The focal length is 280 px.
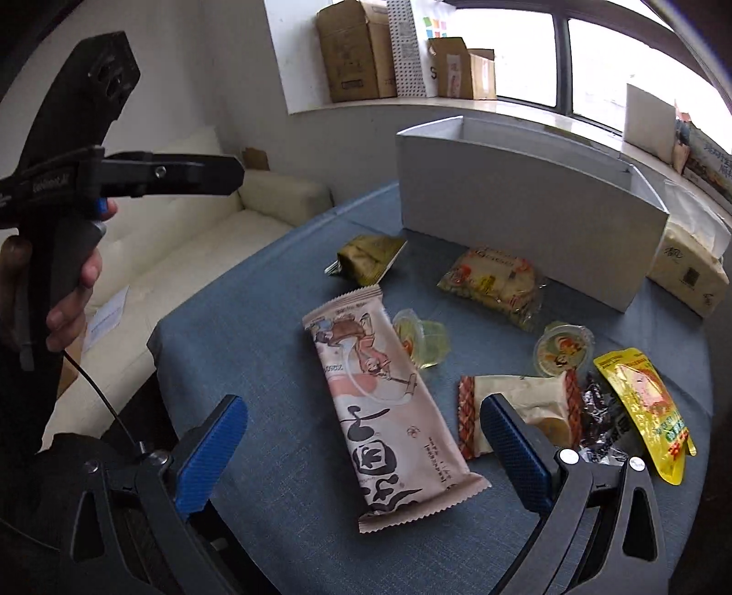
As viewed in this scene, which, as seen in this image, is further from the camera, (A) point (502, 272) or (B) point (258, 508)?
(A) point (502, 272)

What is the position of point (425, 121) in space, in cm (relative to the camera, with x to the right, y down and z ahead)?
(13.3, -40.7, 47.0)

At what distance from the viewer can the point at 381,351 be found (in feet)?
0.62

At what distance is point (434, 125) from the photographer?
30.1 centimetres

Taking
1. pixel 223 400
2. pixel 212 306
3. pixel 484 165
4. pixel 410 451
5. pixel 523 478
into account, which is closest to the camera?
pixel 523 478

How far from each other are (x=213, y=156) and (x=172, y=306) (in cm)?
82.1

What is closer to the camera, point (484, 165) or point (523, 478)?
point (523, 478)

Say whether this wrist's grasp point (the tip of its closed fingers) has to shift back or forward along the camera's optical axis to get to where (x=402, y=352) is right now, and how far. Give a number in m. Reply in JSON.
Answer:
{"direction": "forward", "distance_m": 0.054}

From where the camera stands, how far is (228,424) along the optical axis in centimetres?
8.9

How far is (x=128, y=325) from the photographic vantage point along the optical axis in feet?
2.31

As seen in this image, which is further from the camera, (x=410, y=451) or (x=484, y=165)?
(x=484, y=165)

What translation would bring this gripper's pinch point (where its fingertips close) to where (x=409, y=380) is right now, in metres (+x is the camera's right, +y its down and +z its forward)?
(0.029, 0.002, 0.040)

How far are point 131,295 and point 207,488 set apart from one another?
3.783 ft

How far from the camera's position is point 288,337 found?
9.42 inches

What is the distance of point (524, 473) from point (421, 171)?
286 millimetres

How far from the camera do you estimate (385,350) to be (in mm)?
189

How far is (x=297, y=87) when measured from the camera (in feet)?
2.26

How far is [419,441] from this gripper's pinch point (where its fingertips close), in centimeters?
4.6

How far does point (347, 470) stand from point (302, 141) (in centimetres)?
93.9

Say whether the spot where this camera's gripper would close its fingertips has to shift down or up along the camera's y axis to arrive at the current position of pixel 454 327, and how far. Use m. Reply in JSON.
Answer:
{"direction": "up", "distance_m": 0.028}

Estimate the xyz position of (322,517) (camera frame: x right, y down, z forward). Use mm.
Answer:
(-23, 120, 137)

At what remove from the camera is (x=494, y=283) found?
0.744 ft

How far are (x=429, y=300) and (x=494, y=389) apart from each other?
4.16 inches

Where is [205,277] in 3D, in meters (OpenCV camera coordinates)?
(-0.502, -0.129, 0.804)

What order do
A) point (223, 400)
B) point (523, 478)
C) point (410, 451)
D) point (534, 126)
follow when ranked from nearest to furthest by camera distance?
1. point (523, 478)
2. point (223, 400)
3. point (410, 451)
4. point (534, 126)

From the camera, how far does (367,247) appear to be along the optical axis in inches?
10.35

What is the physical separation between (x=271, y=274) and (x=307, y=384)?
15.5 centimetres
